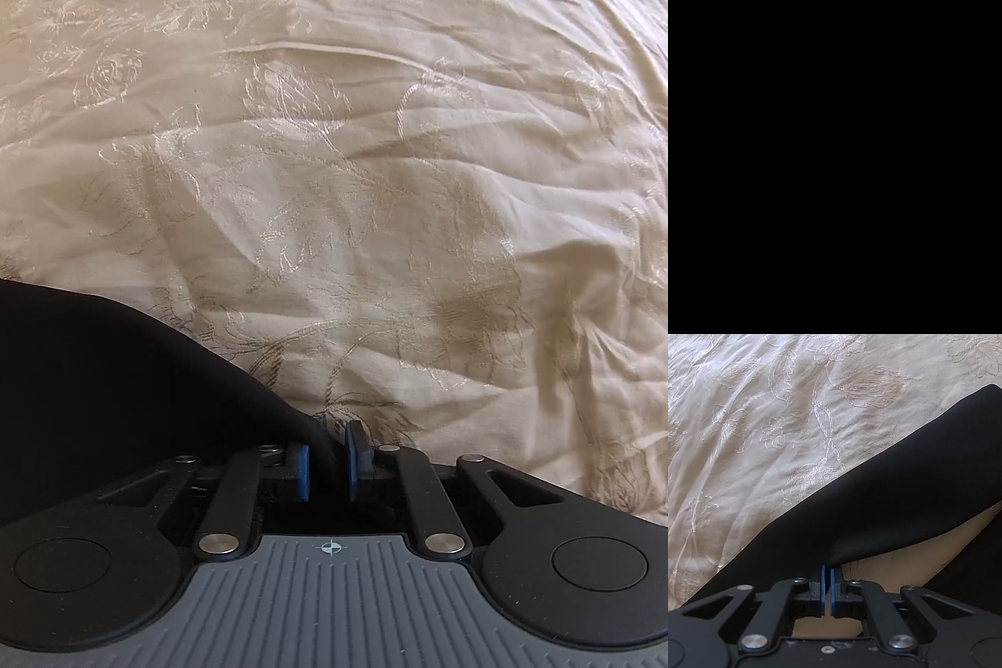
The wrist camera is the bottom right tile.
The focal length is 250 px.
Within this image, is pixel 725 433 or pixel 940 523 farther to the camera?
pixel 725 433

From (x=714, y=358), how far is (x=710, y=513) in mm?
251

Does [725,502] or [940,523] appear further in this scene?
[725,502]

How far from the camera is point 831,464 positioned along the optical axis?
21.5 cm

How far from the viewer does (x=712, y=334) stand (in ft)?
1.117

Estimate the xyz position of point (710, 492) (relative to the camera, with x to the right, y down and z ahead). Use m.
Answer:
(-0.132, -0.010, 0.245)

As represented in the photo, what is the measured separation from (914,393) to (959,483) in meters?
0.100

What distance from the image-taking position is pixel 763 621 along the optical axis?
0.210 ft

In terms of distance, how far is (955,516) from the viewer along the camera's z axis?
0.168m

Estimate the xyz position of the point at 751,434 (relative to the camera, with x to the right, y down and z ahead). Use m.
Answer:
(-0.088, -0.070, 0.248)

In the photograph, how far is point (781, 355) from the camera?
0.879 feet

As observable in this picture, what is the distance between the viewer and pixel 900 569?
0.179 metres

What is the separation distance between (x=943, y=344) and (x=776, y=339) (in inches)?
8.32

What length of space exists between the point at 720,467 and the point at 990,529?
263mm

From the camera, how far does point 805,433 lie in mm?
233

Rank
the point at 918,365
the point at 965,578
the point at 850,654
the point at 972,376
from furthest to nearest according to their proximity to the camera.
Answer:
the point at 918,365 > the point at 972,376 > the point at 965,578 > the point at 850,654

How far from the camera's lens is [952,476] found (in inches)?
6.55

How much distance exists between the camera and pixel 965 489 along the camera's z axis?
165 millimetres

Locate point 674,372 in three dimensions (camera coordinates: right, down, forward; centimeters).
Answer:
(-28.5, -23.4, 33.9)

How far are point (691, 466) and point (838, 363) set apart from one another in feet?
0.673

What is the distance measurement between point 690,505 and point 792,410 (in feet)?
0.507

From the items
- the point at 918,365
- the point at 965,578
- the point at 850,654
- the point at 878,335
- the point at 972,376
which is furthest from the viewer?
the point at 878,335

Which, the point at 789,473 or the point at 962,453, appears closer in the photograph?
the point at 962,453
